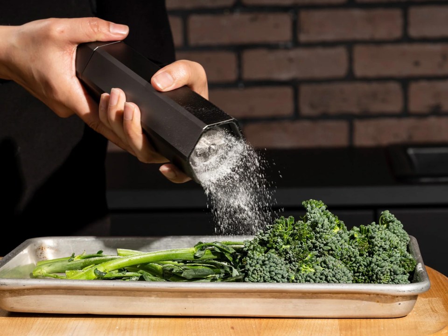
real length of the red brick at (297, 134):
0.17 m.
depth to the green vegetable at (262, 255):
0.73 m.
